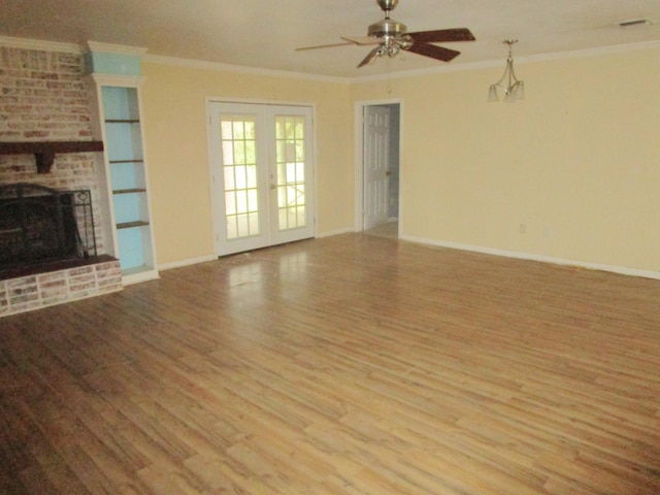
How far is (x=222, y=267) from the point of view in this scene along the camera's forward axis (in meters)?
5.95

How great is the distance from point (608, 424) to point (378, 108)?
6325 millimetres

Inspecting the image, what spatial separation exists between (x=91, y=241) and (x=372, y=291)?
9.99 feet

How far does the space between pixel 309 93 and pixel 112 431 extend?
18.5 feet

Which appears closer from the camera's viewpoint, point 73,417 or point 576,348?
point 73,417

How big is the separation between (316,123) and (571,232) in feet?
12.7

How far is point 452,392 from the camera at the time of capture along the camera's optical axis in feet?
9.84

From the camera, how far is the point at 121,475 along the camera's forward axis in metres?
2.29

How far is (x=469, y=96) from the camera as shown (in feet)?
20.8

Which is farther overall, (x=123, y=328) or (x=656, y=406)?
(x=123, y=328)

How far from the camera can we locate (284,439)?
255cm

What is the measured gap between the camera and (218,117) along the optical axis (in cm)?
607

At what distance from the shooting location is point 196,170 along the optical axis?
235 inches

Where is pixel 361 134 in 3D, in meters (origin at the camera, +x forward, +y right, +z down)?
(7.81, 0.51, -1.83)

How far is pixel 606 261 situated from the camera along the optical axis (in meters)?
5.58

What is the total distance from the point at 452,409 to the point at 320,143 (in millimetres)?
5378

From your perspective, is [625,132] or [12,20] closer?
[12,20]

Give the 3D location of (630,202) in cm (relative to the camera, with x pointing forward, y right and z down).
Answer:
(532, 331, -49)

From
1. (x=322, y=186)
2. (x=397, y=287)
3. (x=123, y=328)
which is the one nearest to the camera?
(x=123, y=328)

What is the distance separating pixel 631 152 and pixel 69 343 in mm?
5797

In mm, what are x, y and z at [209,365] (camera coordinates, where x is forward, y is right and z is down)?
(3404, -848, 833)

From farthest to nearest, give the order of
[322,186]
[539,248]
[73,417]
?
[322,186] → [539,248] → [73,417]

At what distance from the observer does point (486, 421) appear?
269cm
